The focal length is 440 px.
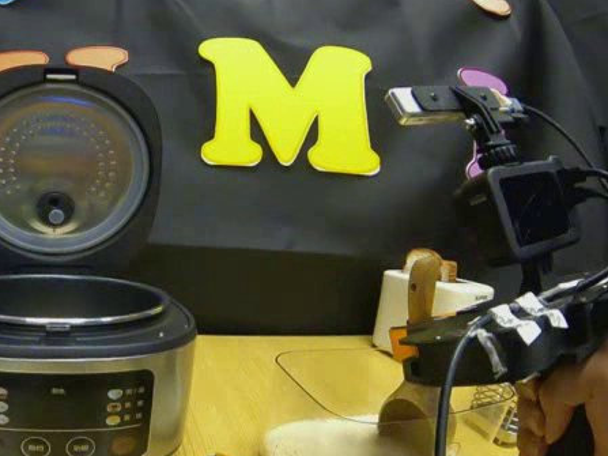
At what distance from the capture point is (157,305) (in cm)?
30.5

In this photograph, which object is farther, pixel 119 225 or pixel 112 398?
pixel 119 225

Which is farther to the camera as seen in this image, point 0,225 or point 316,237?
point 316,237

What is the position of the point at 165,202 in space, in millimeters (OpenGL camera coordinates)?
(-228, 51, -693)

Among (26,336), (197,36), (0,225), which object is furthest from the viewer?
(197,36)

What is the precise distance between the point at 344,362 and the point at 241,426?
0.21 m

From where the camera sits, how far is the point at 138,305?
1.062 feet

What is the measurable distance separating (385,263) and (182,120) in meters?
0.46

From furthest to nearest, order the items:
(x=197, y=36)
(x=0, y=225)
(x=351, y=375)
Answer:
(x=197, y=36) > (x=351, y=375) > (x=0, y=225)

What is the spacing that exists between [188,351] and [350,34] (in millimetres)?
768

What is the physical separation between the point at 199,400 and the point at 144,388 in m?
0.25

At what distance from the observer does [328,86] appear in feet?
2.51

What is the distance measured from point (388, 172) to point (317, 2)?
40.7 cm

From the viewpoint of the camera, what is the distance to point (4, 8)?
65.9 cm

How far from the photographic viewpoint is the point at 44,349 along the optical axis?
0.18 m

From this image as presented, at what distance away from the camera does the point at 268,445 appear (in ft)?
0.99

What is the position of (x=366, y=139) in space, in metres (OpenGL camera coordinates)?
(0.125, 0.179, -0.778)

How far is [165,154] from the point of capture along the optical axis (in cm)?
70.2

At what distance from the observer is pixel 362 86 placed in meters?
0.78

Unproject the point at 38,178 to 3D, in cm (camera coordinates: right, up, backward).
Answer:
(-25.2, 6.2, -36.1)

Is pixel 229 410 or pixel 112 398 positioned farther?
pixel 229 410

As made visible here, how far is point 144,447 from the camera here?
22.1 centimetres

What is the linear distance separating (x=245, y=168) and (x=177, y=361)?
21.10 inches
